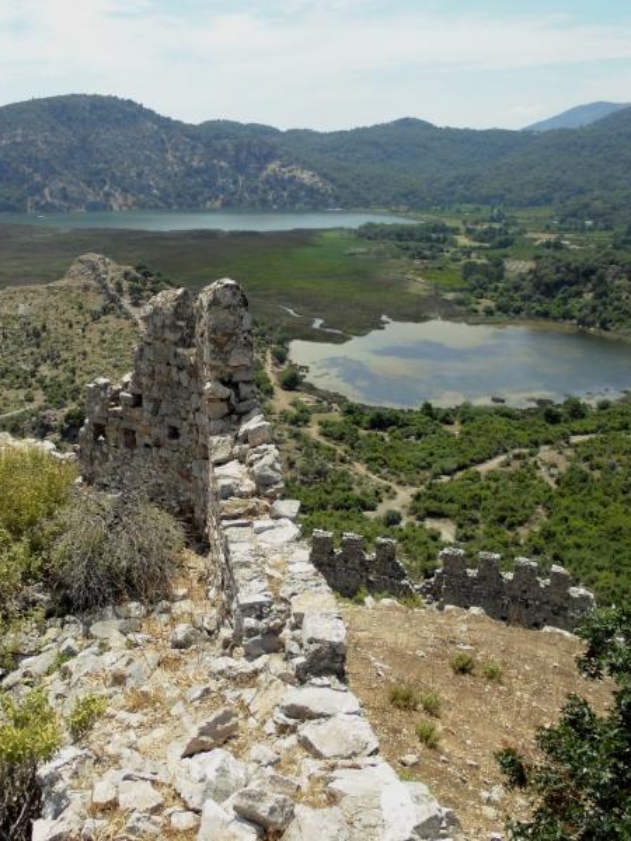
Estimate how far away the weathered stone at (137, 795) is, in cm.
384.8
